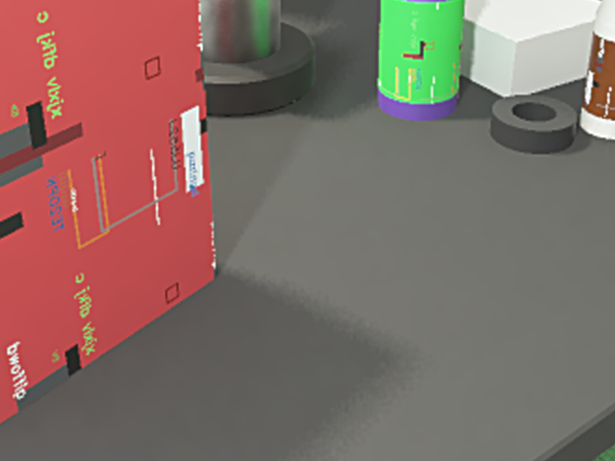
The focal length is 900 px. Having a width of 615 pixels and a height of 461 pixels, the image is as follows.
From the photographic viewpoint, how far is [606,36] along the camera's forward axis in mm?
643

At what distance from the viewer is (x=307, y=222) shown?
0.588 metres

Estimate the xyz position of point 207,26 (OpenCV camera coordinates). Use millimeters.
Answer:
(-79, -161, 699)

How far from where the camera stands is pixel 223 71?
0.701m

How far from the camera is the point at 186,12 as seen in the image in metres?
0.437

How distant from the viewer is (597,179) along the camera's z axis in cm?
63.3

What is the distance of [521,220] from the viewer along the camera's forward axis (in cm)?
59.1

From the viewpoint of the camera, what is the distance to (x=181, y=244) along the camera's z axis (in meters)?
0.500

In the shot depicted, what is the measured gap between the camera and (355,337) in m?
0.497

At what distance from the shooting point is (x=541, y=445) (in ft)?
1.438
